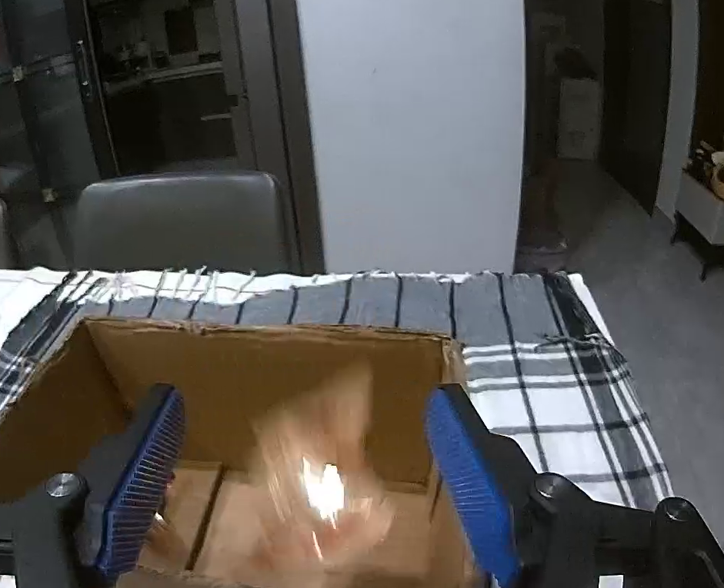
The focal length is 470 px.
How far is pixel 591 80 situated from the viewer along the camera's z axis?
2769mm

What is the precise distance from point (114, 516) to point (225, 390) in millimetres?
222

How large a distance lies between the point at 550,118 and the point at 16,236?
11.122 ft

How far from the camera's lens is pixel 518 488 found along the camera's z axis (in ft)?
0.261

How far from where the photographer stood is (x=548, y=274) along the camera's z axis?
56.3 cm

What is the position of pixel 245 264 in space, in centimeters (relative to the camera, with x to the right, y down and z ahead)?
(-15.9, -4.0, 63.9)

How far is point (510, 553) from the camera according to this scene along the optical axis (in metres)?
0.067

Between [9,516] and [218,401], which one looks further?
[218,401]

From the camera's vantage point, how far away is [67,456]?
0.240m

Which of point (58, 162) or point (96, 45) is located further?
point (58, 162)

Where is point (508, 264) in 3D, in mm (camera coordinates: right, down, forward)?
(456, -88, 1428)

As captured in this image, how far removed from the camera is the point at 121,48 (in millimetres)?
3064

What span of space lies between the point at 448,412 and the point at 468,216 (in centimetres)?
130.2

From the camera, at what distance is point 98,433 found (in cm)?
27.7

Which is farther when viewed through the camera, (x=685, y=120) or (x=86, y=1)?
(x=685, y=120)

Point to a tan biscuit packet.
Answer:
(327, 472)

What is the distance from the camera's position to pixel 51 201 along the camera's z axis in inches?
61.68

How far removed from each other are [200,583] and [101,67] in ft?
5.565
